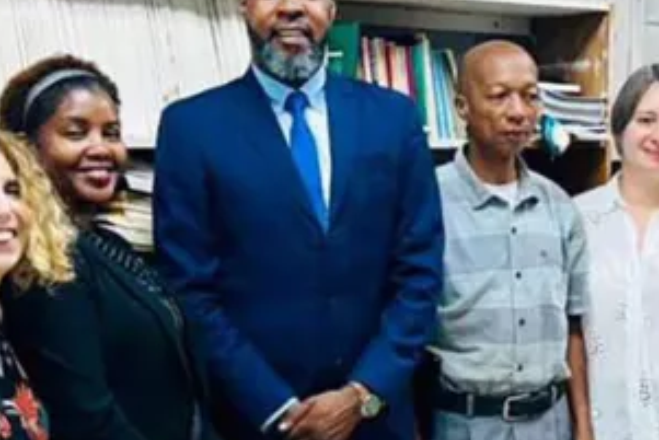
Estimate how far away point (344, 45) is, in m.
2.729
